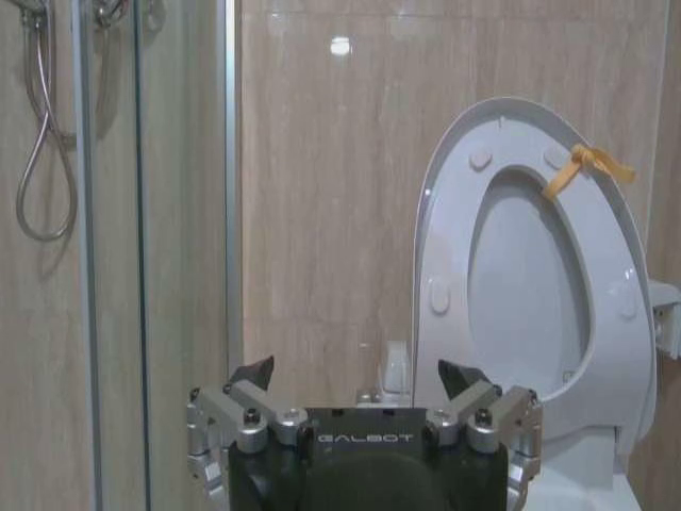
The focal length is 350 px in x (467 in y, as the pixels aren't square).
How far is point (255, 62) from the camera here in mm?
942

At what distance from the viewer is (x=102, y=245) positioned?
1.602 ft

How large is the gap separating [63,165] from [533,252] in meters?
1.14

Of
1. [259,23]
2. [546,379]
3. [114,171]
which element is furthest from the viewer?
[259,23]

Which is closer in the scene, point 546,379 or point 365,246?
point 546,379

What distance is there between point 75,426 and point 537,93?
1444mm

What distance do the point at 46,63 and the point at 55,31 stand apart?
0.07 meters

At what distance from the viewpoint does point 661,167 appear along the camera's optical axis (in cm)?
88.9

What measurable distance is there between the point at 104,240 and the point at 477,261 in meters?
0.62

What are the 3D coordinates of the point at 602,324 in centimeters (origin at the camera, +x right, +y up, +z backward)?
(43.2, -8.1, -57.0)

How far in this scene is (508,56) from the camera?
0.90m

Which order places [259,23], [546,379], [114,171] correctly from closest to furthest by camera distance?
1. [114,171]
2. [546,379]
3. [259,23]

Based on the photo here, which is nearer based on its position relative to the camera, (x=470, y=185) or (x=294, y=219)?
(x=470, y=185)

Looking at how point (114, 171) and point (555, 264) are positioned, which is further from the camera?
point (555, 264)

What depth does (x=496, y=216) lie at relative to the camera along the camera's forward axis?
2.157 feet

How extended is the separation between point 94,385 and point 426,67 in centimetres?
88.0

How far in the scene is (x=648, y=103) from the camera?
897 millimetres

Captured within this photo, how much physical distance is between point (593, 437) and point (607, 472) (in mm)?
48

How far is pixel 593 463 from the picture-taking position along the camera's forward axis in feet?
1.91

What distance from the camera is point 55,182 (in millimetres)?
908

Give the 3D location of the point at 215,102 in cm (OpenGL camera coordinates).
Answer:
(-32.0, 29.1, -85.5)

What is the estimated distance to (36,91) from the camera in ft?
2.83

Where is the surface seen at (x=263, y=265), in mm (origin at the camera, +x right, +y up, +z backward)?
(-228, -14, -975)
